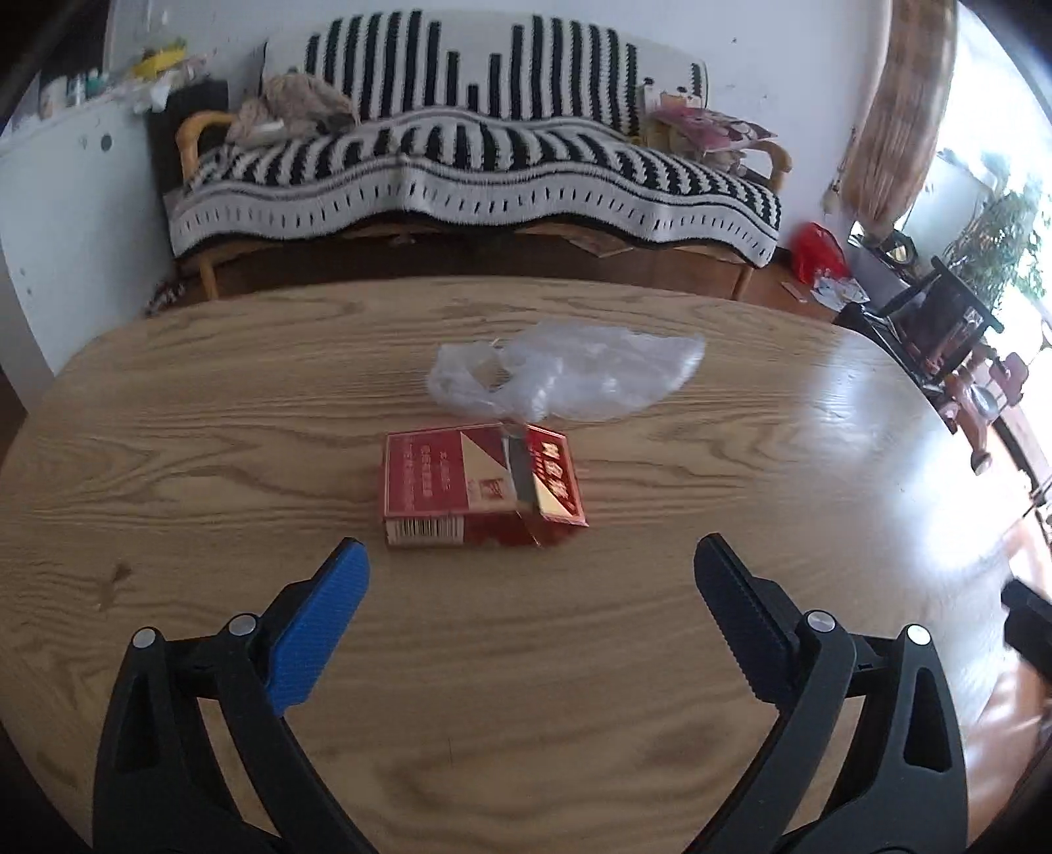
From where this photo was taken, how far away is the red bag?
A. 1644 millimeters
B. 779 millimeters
A.
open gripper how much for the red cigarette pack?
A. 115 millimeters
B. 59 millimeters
B.
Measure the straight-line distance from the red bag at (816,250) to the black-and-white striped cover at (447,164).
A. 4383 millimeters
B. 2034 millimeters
B.
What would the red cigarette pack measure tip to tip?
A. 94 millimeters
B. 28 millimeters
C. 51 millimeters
A.
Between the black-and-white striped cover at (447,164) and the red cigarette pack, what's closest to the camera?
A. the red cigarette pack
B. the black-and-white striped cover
A.
